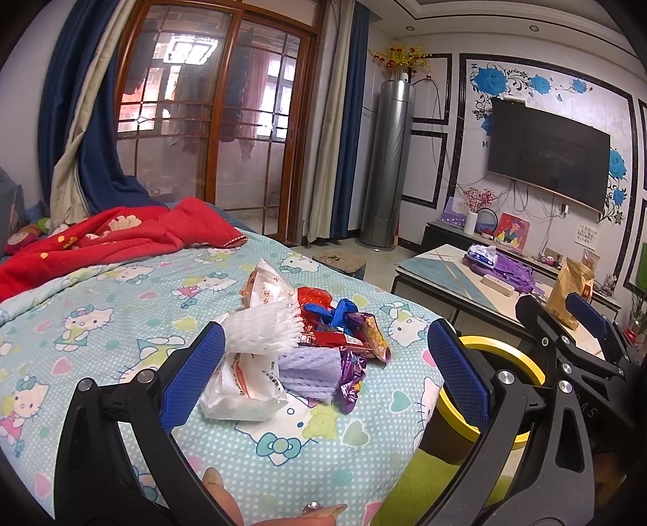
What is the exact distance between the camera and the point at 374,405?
0.741ft

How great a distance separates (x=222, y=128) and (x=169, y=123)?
439mm

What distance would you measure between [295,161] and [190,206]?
5.934 feet

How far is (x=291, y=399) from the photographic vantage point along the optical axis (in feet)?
0.744

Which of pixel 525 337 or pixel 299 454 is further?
pixel 525 337

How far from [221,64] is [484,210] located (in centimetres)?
256.4

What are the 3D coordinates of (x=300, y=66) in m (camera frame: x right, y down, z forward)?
(-0.216, -1.786, 1.819)

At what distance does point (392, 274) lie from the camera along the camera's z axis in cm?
204.9

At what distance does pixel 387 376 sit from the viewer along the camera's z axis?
263 mm

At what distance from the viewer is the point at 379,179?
7.771 feet

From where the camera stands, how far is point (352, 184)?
231.5 cm

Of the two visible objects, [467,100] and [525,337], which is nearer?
[525,337]

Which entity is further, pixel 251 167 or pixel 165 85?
pixel 251 167

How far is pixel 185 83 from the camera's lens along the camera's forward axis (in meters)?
1.284

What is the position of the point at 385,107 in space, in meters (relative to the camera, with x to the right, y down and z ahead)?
(0.631, -1.524, 2.141)

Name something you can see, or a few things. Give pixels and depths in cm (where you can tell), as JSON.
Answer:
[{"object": "red blanket", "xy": [113, 239], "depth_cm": 42.8}, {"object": "Hello Kitty bedsheet", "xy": [101, 324]}]

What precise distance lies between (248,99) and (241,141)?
37.2 centimetres

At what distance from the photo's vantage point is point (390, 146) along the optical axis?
7.318 ft
